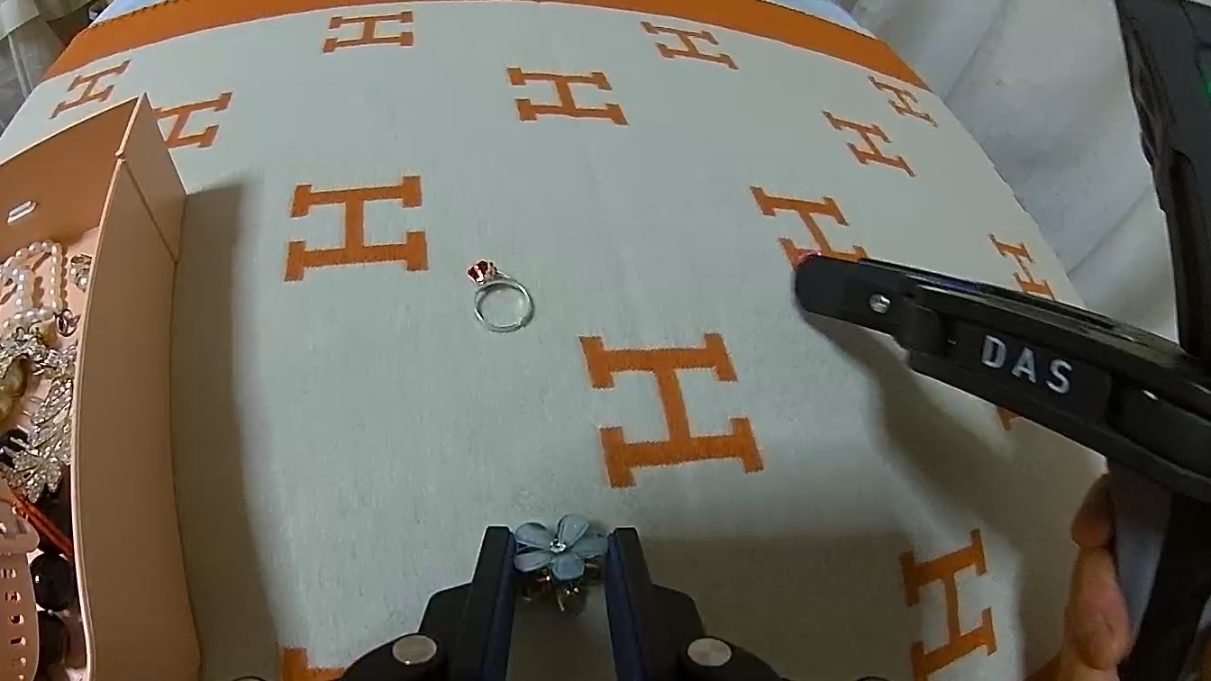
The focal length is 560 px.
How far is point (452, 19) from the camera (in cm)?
23.6
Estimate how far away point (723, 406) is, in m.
0.155
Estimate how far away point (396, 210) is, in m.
0.170
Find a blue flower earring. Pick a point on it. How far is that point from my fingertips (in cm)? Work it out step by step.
Where the fingertips would meet: pixel (550, 552), depth ~ 13.1 cm
Blue flower earring: pixel (561, 562), depth ~ 12.1 cm
Ahead = object depth - fingertip depth = 12.1 - 13.1 = -1.0 cm
Right of the fingertips ~ 0.3 cm
Down from the fingertips ~ 0.0 cm
Total distance = sqrt(ahead**2 + right**2 + down**2) = sqrt((-1.0)**2 + 0.3**2 + 0.0**2) = 1.0 cm
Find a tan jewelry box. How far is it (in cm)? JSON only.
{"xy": [101, 188], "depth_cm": 13.7}
